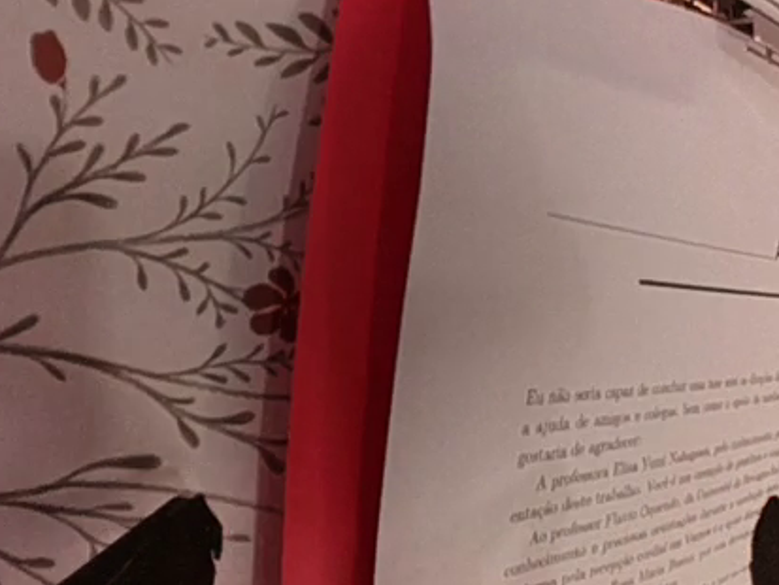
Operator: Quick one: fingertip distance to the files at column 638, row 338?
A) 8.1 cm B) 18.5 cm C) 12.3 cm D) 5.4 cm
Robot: A
